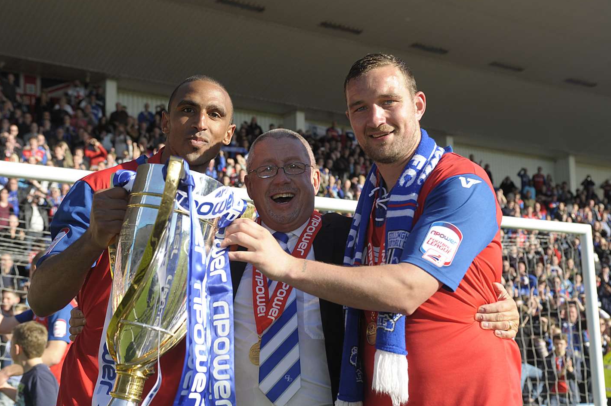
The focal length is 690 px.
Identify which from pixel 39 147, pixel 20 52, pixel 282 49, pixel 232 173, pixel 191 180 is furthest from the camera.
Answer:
pixel 282 49

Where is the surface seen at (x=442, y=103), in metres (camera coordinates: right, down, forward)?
(4.40, -3.18, 22.40)

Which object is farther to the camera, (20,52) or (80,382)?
(20,52)

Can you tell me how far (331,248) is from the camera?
254 cm

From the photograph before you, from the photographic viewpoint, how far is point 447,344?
6.79 ft

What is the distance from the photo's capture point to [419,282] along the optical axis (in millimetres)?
1898

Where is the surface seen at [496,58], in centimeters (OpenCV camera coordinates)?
(576, -437, 2118)

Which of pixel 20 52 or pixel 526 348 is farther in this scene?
pixel 20 52

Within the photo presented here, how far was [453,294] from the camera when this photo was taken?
2.12 metres

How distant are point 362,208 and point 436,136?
22.0m

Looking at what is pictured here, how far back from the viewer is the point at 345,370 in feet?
7.03

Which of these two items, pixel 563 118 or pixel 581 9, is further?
pixel 563 118

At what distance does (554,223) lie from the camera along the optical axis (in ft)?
17.8

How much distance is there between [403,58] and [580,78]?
23.8ft

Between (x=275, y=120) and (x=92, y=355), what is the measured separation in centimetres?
1919

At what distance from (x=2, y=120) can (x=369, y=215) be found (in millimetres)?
12517

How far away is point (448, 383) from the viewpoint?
2046 millimetres

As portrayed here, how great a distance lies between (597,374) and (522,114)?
65.1ft

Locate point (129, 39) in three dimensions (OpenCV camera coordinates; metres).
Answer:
(-4.30, -3.99, 16.90)

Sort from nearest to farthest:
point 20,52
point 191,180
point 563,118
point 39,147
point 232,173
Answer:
point 191,180 → point 39,147 → point 232,173 → point 20,52 → point 563,118

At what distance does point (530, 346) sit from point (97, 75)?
44.2 ft

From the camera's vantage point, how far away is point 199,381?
180 centimetres

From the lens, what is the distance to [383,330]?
2.04 m
